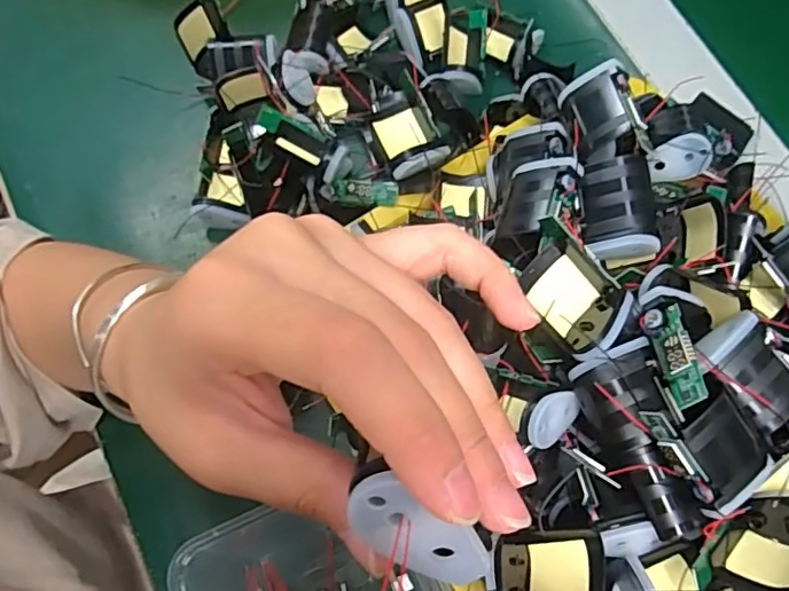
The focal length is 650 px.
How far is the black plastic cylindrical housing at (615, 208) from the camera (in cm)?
29.6
